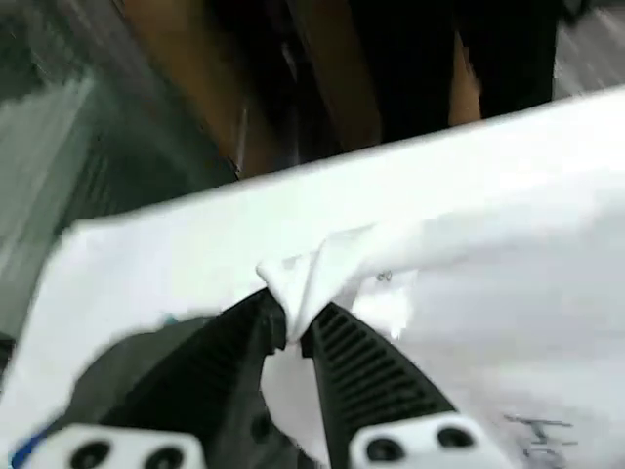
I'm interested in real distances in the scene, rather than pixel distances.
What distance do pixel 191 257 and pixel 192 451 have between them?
44.3 cm

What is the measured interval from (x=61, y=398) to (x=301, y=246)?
0.283 m

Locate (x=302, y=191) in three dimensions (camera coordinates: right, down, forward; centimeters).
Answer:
(0.0, -4.2, 50.9)

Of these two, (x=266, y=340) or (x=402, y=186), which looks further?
(x=402, y=186)

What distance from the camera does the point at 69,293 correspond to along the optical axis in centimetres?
51.2

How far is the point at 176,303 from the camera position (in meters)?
0.475

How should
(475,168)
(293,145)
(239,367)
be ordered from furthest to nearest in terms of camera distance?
(293,145)
(475,168)
(239,367)

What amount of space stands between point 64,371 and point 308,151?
3.558 ft

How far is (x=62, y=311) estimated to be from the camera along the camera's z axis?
501 mm

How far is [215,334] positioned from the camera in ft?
0.350

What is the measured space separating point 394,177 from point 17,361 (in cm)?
45.3

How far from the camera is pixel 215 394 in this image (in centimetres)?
8.8

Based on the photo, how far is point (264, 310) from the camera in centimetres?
12.0

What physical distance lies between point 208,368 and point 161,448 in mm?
25

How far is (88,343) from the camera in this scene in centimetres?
47.4

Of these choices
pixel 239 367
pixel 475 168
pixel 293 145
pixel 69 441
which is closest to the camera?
pixel 69 441

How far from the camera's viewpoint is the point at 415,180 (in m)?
0.477

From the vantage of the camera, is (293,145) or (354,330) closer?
(354,330)

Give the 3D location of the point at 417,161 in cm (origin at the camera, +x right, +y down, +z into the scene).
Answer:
(12.6, -7.4, 48.9)

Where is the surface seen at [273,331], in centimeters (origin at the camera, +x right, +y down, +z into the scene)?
(-0.8, 2.8, 12.1)

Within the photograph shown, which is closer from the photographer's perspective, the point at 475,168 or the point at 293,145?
the point at 475,168

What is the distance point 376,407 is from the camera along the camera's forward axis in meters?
0.086
